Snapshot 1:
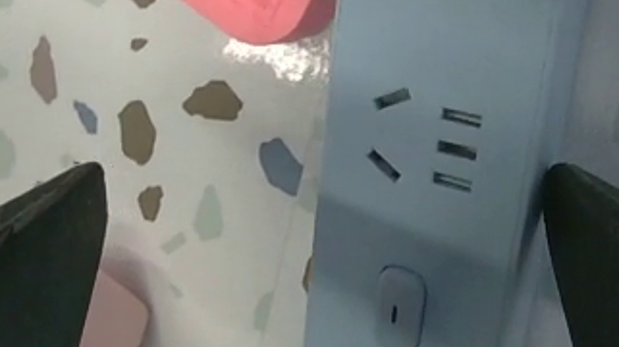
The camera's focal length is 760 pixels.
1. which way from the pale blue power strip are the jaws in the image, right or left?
Left.
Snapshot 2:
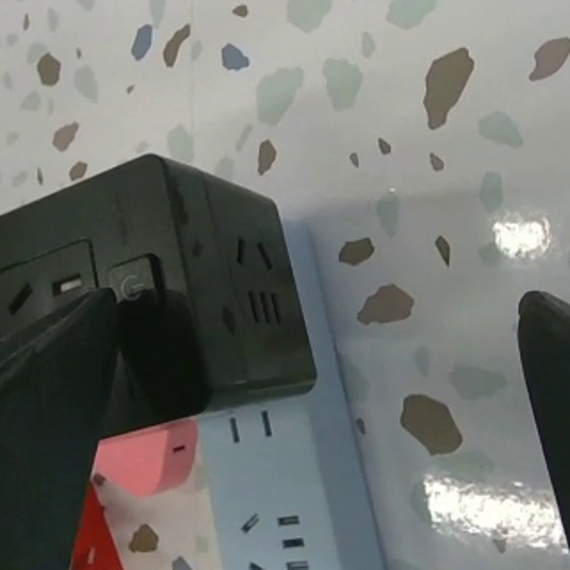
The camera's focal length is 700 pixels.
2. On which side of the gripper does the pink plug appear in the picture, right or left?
Left.
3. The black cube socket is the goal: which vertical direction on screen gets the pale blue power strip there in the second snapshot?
Up.
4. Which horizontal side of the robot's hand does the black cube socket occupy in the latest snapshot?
Left.
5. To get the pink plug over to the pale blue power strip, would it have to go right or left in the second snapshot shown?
Right.
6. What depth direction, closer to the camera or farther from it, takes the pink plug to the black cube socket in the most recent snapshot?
Closer.
